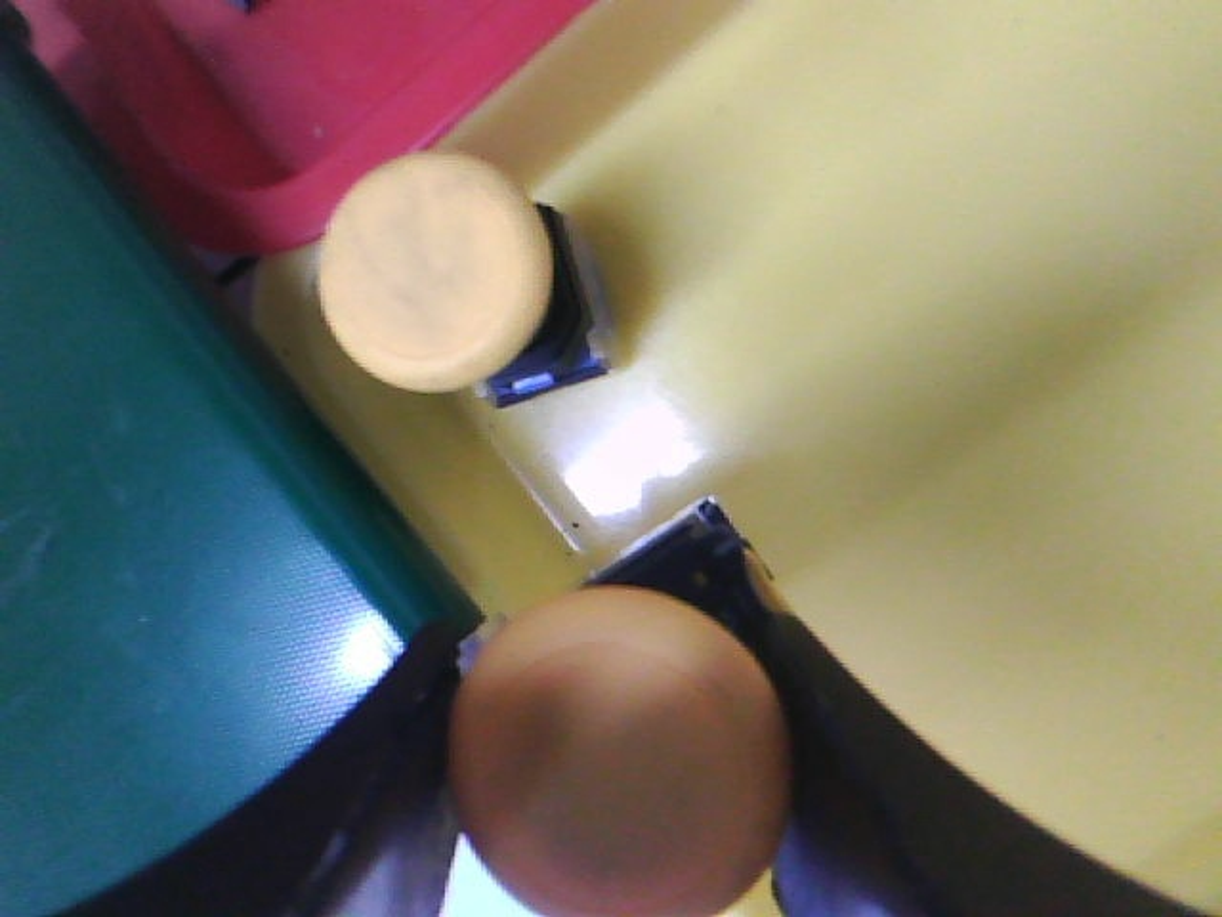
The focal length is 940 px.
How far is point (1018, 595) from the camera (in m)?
0.207
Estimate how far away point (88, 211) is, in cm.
17.1
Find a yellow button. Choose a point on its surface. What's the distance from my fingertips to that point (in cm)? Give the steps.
Where the fingertips would meet: pixel (629, 694), depth ≈ 11.7 cm
Yellow button: pixel (434, 268), depth ≈ 15.0 cm
Forward = object depth − fingertip depth = 15.0 − 11.7 = 3.3 cm
Right of the fingertips ≈ -3.0 cm
Down from the fingertips ≈ -5.9 cm
Straight-line distance = √(forward² + right² + down²) = √(3.3² + (-3.0)² + (-5.9)²) = 7.4 cm
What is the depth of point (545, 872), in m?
0.096
